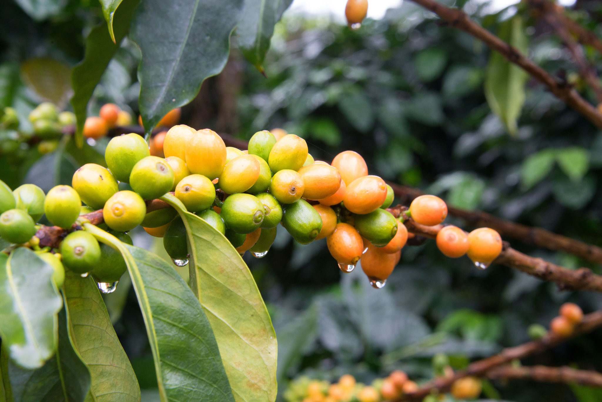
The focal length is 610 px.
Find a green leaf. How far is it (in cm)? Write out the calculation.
Position in the image: (507, 76)
Edges: (510, 133), (512, 17)
Apparent size = √((512 - 510)² + (133 - 17)²) = 116 px
Actual size ≈ 9.0 cm
Distance from the camera = focal length × actual size / apparent size = 610 × 9.0 / 116 = 47.3 cm
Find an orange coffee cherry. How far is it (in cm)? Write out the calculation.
Position in the image: (319, 181)
Edges: (301, 178), (340, 181)
Apparent size = √((340 - 301)² + (181 - 178)²) = 39 px
Actual size ≈ 1.4 cm
Distance from the camera = focal length × actual size / apparent size = 610 × 1.4 / 39 = 21.9 cm
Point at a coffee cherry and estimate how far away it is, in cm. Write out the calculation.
Position in the image: (206, 153)
Edges: (202, 129), (210, 179)
Apparent size = √((210 - 202)² + (179 - 129)²) = 51 px
Actual size ≈ 1.7 cm
Distance from the camera = focal length × actual size / apparent size = 610 × 1.7 / 51 = 20.3 cm
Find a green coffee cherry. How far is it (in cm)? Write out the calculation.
Position in the image: (80, 252)
Edges: (71, 232), (88, 271)
Apparent size = √((88 - 71)² + (271 - 232)²) = 43 px
Actual size ≈ 1.2 cm
Distance from the camera = focal length × actual size / apparent size = 610 × 1.2 / 43 = 17.0 cm
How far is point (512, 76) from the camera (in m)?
0.475
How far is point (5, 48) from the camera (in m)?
0.570
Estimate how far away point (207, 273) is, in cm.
20.5
